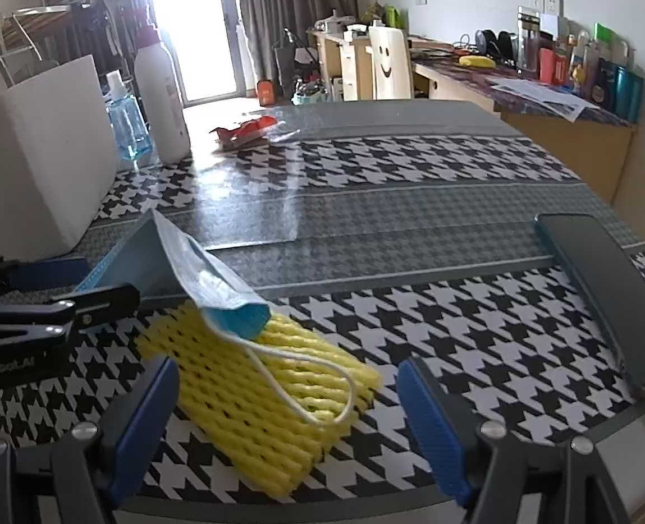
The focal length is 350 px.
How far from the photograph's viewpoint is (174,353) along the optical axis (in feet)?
0.524

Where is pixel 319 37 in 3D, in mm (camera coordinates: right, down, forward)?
(22, -1804, 2352)

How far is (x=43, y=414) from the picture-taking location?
0.442 ft

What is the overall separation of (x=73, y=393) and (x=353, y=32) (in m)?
1.929

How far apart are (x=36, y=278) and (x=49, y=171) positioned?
11.8cm

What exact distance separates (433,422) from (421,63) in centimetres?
103.2

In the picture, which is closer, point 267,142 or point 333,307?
point 333,307

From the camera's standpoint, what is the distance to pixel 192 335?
16.6cm

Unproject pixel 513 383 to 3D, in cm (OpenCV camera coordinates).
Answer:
(9.9, 6.0, 14.9)

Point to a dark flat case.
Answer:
[616,297]

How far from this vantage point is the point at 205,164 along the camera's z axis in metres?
0.359

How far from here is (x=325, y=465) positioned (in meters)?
0.127

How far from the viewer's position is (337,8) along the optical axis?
2.900m

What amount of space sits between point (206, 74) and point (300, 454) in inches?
160.18

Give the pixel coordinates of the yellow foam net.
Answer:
(265, 393)

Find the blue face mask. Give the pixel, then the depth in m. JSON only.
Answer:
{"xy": [197, 280], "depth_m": 0.155}

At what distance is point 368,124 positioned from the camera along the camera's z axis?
423mm

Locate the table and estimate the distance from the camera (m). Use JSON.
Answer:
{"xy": [399, 202], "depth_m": 0.276}

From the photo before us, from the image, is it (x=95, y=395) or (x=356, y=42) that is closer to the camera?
(x=95, y=395)

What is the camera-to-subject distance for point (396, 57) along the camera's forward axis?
36.79 inches

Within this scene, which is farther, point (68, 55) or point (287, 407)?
point (68, 55)
